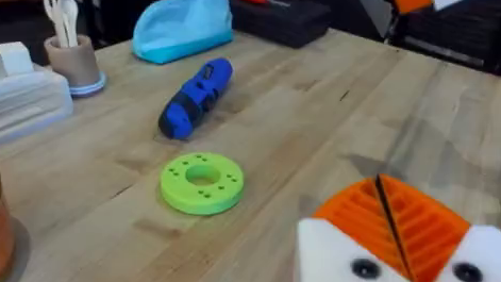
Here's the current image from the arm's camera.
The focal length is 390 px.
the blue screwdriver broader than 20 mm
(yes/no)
Yes.
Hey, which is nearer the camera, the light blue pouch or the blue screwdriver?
The blue screwdriver.
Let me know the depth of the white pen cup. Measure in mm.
525 mm.
